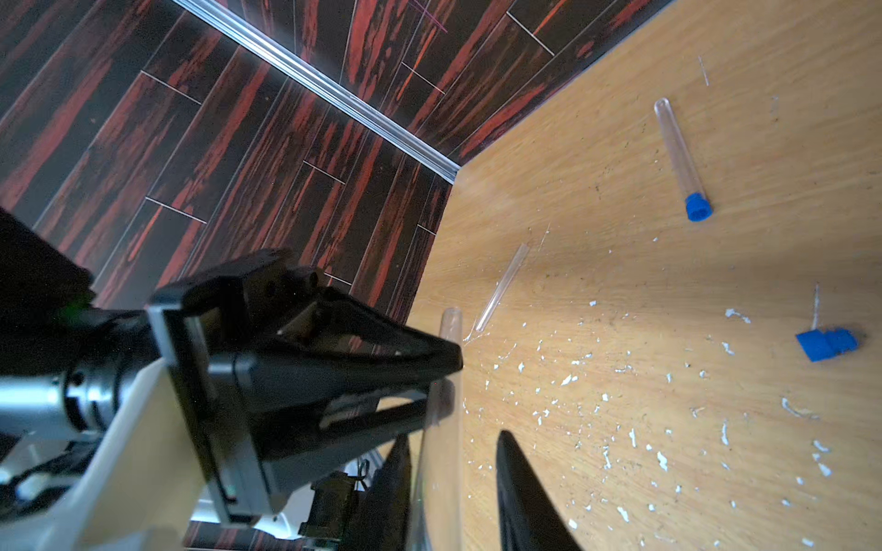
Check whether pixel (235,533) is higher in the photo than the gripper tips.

no

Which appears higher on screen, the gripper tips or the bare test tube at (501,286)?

the bare test tube at (501,286)

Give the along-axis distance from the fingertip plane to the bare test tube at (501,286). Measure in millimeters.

~368 mm

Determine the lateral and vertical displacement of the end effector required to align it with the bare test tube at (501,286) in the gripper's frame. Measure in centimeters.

right by 8.3 cm, down by 14.8 cm

